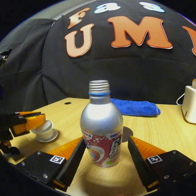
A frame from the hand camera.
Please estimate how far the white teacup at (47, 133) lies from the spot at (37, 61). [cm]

80.6 cm

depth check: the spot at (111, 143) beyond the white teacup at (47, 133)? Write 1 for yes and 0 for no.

0

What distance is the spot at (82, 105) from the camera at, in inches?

20.6 in

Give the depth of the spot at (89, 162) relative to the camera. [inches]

6.0 in

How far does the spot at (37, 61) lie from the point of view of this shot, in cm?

62.8 cm

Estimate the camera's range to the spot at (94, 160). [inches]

4.9 in

